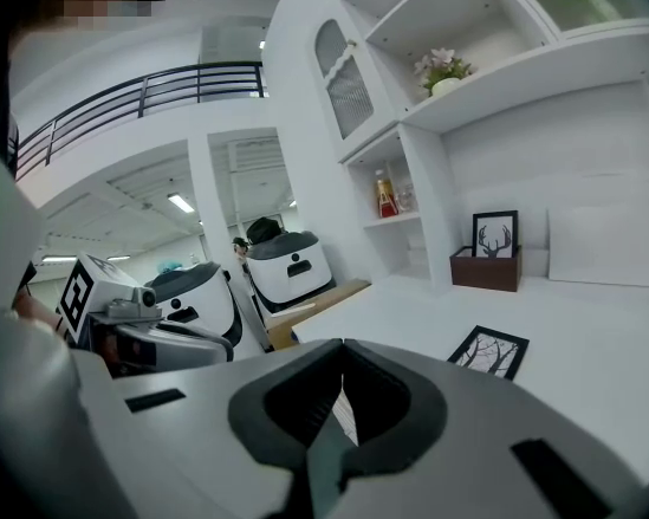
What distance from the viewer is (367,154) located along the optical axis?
53.9 centimetres

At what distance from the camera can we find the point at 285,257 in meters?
1.140

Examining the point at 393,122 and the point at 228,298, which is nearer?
the point at 393,122

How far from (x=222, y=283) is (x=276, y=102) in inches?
78.41

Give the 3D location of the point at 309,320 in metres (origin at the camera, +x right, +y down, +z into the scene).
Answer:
(-0.054, 0.206, 0.587)

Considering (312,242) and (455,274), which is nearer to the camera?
(455,274)

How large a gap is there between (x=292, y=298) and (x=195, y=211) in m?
3.623

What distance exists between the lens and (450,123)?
1.232ft

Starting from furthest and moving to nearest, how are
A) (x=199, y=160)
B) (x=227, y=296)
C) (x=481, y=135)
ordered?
(x=199, y=160), (x=227, y=296), (x=481, y=135)

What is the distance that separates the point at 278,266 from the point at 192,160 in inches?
59.99

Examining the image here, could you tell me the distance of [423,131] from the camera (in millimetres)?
414

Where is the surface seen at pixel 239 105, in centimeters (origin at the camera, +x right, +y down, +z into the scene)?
(-103.9, -175.5, 159.6)

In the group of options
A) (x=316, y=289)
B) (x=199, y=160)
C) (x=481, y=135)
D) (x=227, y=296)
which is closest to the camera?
(x=481, y=135)

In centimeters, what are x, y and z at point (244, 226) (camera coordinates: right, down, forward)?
(-184.1, -74.0, 391.3)

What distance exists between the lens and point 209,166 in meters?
1.555

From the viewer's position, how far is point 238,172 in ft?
9.231

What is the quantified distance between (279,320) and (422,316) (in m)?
0.663

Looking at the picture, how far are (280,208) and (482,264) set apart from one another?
397.0 cm

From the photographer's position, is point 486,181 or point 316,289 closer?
point 486,181

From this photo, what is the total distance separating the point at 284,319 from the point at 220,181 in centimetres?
315.0

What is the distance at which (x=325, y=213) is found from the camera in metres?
1.371

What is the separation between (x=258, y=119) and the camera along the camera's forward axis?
1709mm

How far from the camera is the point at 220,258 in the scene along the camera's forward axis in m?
1.638
